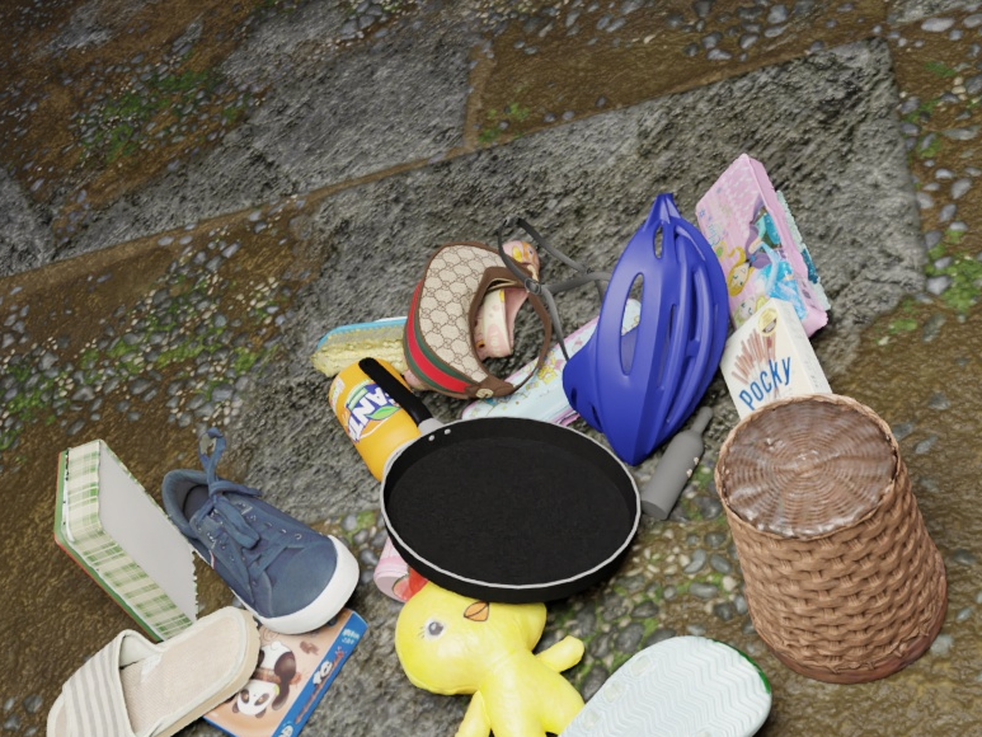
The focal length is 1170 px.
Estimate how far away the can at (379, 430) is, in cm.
118.1
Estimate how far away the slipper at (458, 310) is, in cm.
120.7
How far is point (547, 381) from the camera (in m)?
1.13
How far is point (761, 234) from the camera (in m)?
1.09
